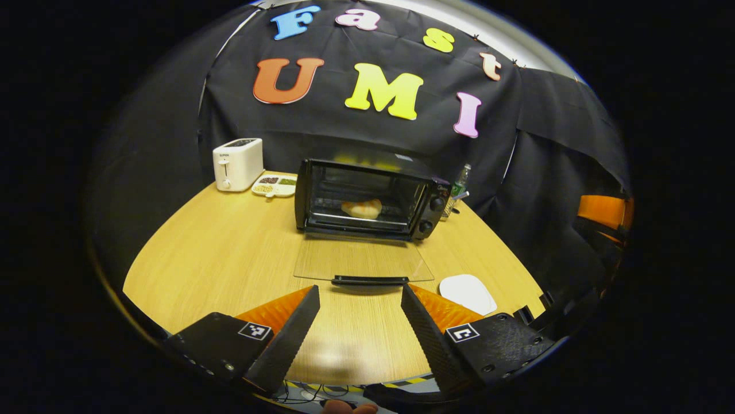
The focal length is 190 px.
The estimated depth of the door handle at <370, 280> from the camera is 27 centimetres.
From the lens, the bottle at <460, 183> is about 63 centimetres away.
When the white plate at <468, 294> and the white toaster at <237, 164> are compared by camera distance, the farther is the white toaster.
Depth-wise, pixel <409, 242> exceeds pixel <416, 295> by 31 centimetres.
The distance between the lens and pixel <324, 144> is 68 centimetres.
The camera sees pixel <255, 167> at a depth of 52 centimetres.
The camera is separated from pixel <438, 269> by 36 centimetres.
